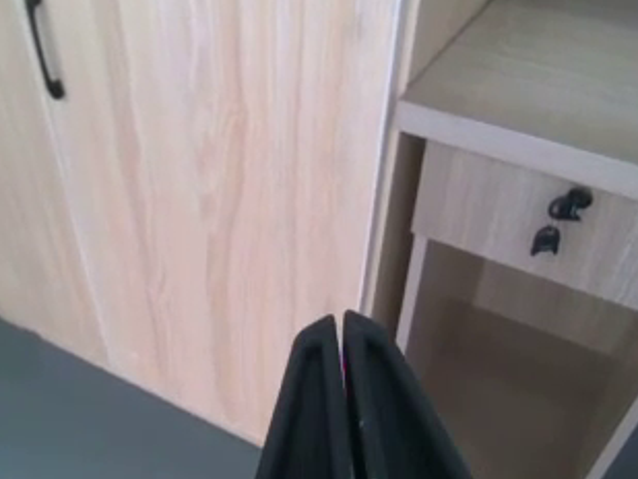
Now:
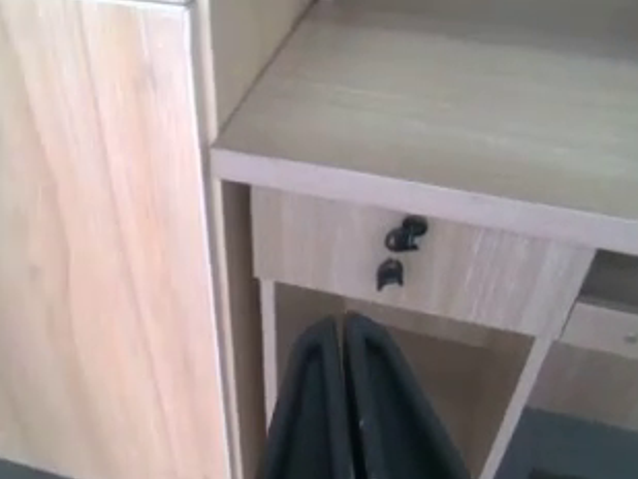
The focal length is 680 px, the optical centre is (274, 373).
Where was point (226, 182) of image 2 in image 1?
[404, 135]
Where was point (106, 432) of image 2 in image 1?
[235, 368]
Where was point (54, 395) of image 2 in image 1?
[196, 325]
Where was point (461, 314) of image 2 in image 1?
[608, 293]
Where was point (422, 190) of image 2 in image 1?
[595, 161]
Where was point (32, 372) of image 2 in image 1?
[180, 300]
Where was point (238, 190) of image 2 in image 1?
[413, 145]
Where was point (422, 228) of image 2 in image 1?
[586, 200]
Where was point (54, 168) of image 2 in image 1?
[249, 105]
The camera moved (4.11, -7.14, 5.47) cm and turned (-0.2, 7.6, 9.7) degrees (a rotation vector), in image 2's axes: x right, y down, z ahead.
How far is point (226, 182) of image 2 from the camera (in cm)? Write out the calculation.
Match in image 1: (404, 135)
Lens distortion: small
Without the rotation = (404, 135) rotated by (0.2, -7.6, -9.7) degrees = (271, 125)
Parallax in y = 125 - 182 = -57 px
Pixels from centre = 125 - 373 = -248 px
Depth = (focal length · move down - pixels from centre · move ahead) / parallax = (680 · (-7.14) - (-248) · 5.47) / (-57) = (-4855.2 - (-1356.56)) / (-57) = -3498.64 / (-57) = 61.4 cm
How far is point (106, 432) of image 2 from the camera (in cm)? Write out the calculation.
Match in image 1: (235, 368)
Lens distortion: small
Without the rotation = (235, 368) rotated by (0.2, -7.6, -9.7) degrees = (143, 380)
Parallax in y = 380 - 432 = -52 px
Pixels from centre = 380 - 373 = 7 px
Depth = (focal length · move down - pixels from centre · move ahead) / parallax = (680 · (-7.14) - 7 · 5.47) / (-52) = (-4855.2 - 38.29) / (-52) = -4893.49 / (-52) = 94.1 cm
